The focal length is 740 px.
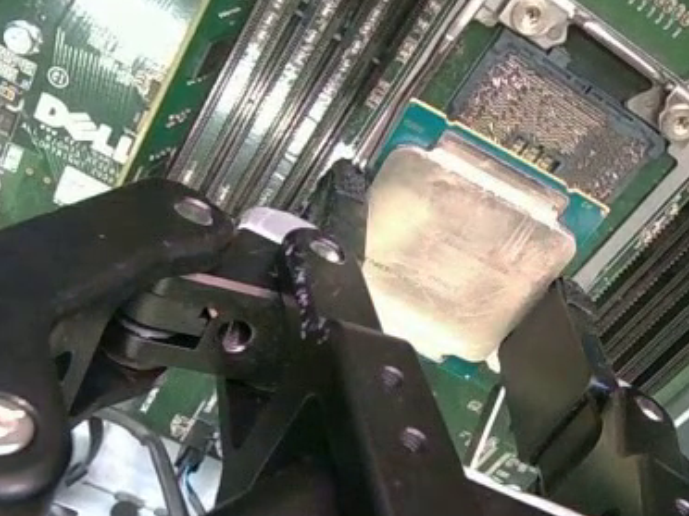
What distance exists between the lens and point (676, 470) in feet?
0.34

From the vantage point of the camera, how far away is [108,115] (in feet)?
0.64

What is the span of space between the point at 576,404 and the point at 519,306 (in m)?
0.03

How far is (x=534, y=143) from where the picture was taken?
0.602 ft

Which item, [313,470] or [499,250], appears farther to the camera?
[499,250]

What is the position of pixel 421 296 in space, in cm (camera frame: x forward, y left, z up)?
(15.2, -1.6, -0.8)

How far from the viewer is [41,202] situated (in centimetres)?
20.9

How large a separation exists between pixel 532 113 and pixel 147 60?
0.10 m

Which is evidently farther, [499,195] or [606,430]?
[499,195]

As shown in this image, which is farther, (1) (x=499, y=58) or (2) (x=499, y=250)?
(1) (x=499, y=58)

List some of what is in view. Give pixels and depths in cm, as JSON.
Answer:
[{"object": "cpu", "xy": [460, 243], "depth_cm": 14.4}, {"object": "open socket", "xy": [580, 93], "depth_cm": 17.5}]

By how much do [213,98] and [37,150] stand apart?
5.2cm

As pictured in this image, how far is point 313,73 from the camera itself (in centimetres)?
18.0

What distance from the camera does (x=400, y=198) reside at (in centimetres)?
14.1

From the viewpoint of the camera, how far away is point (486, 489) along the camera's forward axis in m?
0.09

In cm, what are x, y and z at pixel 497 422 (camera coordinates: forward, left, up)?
(23.8, -5.1, -5.5)

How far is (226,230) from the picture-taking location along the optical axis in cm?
11.0

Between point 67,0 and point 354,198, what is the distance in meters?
0.09
